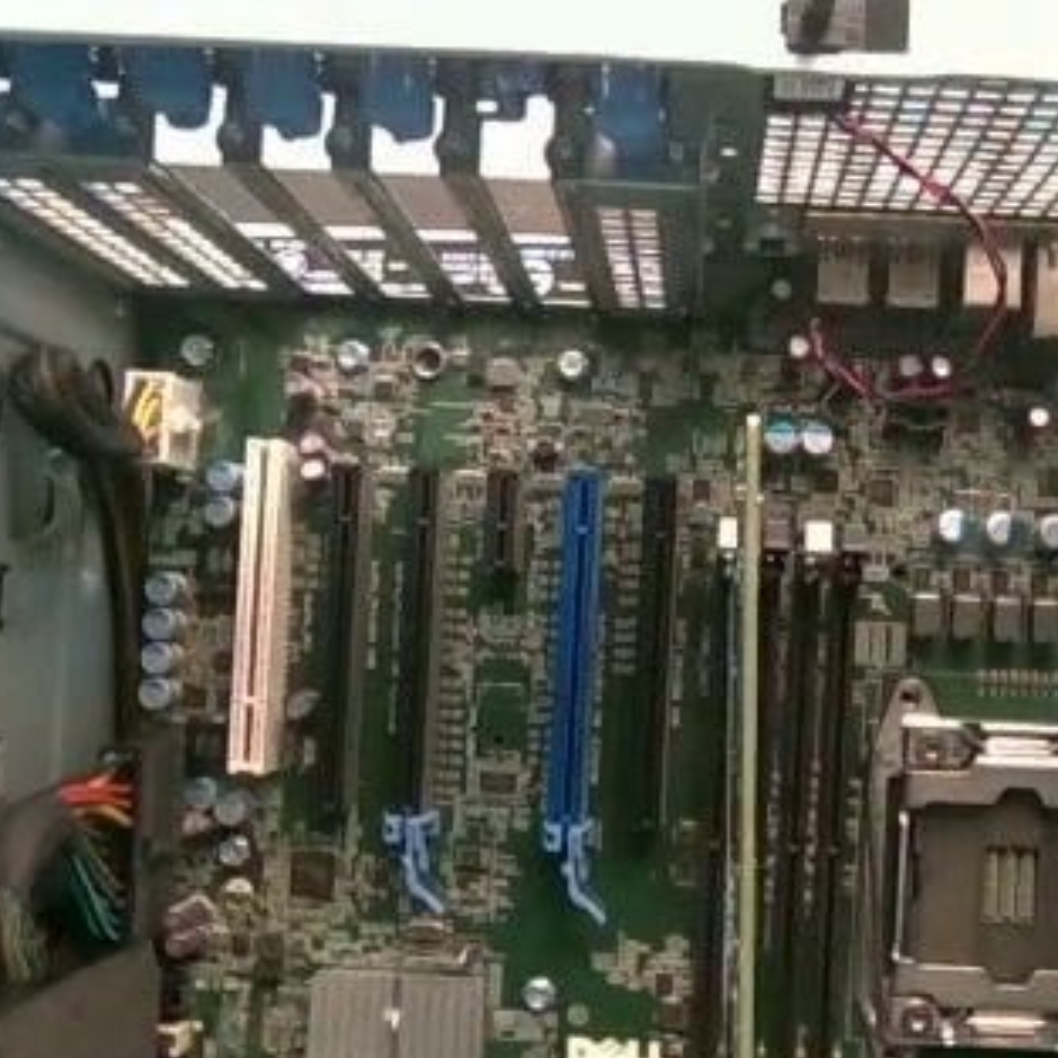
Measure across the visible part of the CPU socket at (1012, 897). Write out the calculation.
Real size ≈ 8.4 cm
Edges: (1004, 1049), (1022, 725)
Size in the image = √((1022 - 1004)² + (1049 - 725)²) = 324 px
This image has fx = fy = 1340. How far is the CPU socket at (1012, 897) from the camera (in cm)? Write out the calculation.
Distance from the camera = focal length · real size / size in the image = 1340 · 8.4 / 324 = 34.7 cm
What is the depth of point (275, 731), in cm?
34.6
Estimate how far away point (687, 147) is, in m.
0.244
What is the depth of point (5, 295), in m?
0.290
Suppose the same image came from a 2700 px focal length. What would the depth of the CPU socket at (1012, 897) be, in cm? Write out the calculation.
Distance from the camera = focal length · real size / size in the image = 2700 · 8.4 / 324 = 70.0 cm
